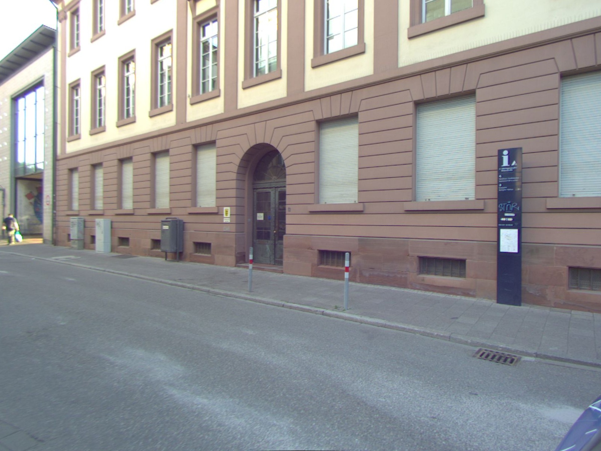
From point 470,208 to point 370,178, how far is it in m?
2.35

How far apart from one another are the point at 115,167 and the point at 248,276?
10243mm

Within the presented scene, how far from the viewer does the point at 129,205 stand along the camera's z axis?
16.3 m

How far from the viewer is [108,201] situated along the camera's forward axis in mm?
17040

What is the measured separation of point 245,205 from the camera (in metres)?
12.1

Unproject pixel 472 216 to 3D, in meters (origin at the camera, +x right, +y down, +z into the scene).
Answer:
(3.51, -0.18, 7.59)

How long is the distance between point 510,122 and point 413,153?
194 centimetres

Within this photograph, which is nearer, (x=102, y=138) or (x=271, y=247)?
(x=271, y=247)

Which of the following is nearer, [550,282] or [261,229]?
[550,282]

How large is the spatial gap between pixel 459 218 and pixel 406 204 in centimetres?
118

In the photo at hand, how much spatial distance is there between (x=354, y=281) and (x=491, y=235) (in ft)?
10.5

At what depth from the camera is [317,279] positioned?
9407 millimetres

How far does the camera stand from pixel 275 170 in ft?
44.8

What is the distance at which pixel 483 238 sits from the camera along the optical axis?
24.4 feet

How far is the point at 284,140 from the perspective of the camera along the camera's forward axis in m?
10.6

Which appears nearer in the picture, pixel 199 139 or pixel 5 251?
pixel 199 139

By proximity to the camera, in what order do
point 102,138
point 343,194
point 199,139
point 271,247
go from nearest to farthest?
point 343,194 < point 271,247 < point 199,139 < point 102,138

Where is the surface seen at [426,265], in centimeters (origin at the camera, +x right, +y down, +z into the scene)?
(281, 86, 830)

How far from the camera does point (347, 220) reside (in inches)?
369

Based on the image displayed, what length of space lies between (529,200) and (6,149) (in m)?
32.1

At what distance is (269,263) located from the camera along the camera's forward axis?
38.3 ft

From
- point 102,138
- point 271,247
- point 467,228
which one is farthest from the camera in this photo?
point 102,138

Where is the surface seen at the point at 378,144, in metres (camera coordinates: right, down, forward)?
(1.84, -1.86, 8.81)
